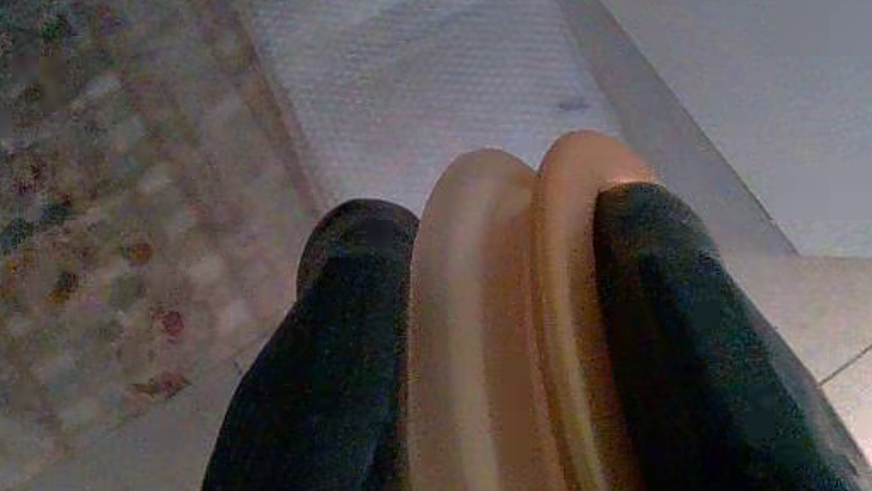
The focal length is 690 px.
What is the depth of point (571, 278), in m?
0.07
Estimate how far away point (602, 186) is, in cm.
9.1
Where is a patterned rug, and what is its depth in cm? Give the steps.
Position in the image: (113, 208)
Edges: (18, 9), (223, 357)
Size in the image = √((223 − 18)² + (357 − 9)²) = 404 px
Actual size ≈ 40.2 cm
Depth = focal length × actual size / size in the image = 690 × 40.2 / 404 = 68.7 cm
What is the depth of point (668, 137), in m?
0.66
